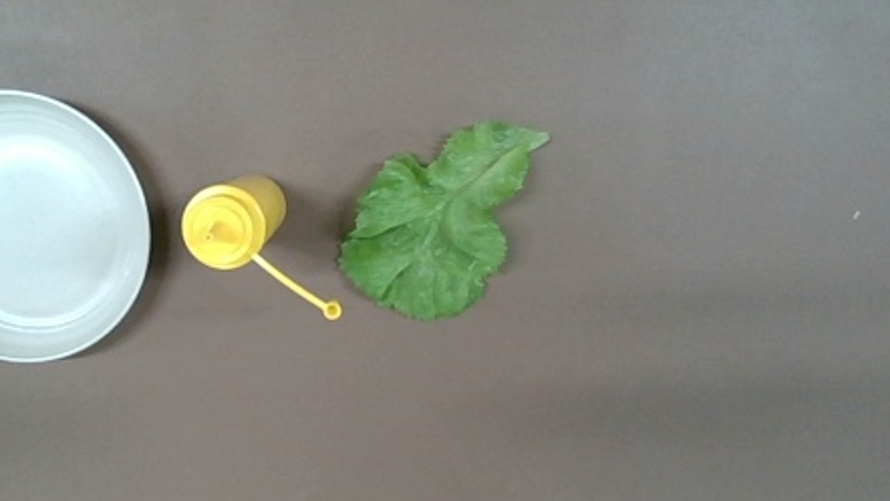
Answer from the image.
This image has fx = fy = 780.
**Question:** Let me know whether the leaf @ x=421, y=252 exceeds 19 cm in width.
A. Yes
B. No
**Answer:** B. No

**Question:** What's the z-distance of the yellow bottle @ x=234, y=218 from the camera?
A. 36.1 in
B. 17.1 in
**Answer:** B. 17.1 in

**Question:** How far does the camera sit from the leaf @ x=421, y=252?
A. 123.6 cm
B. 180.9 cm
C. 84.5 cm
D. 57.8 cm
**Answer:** D. 57.8 cm

